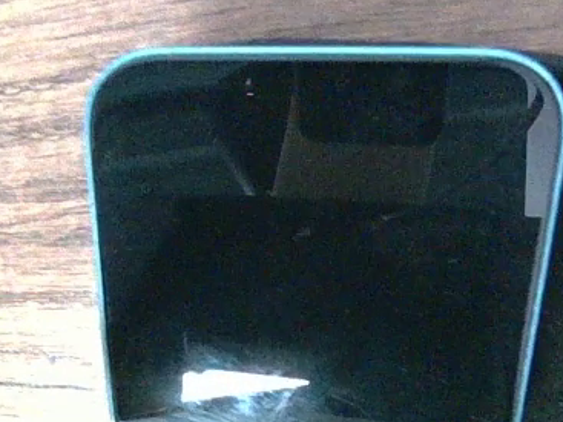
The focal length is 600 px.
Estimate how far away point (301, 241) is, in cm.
9.3
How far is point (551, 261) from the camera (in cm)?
9.3
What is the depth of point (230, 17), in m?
0.108
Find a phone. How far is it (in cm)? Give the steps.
Pixel: (322, 220)
Opposite edges: (105, 348), (533, 348)
Apparent size = 533 - 105 = 428 px
Physical size ≈ 7.0 cm
Distance = focal length * physical size / apparent size = 600 * 7.0 / 428 = 9.8 cm
